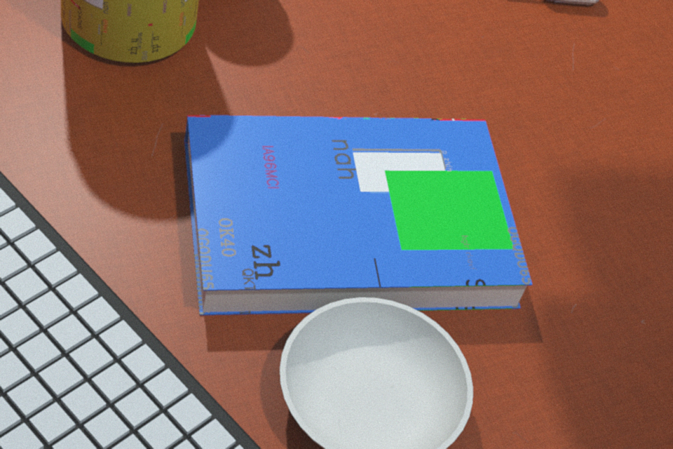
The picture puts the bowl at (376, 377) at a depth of 681 millimeters.
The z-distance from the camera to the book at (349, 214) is 723 millimeters.
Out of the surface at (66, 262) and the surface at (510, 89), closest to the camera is the surface at (66, 262).
